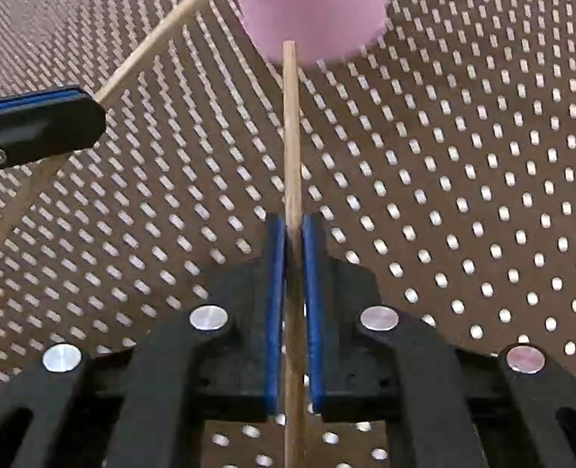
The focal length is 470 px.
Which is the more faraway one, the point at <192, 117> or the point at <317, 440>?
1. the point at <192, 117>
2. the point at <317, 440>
1
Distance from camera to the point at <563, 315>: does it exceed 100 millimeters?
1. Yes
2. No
1
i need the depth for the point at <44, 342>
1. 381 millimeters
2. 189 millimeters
2
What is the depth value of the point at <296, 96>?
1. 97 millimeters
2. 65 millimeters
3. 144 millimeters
3
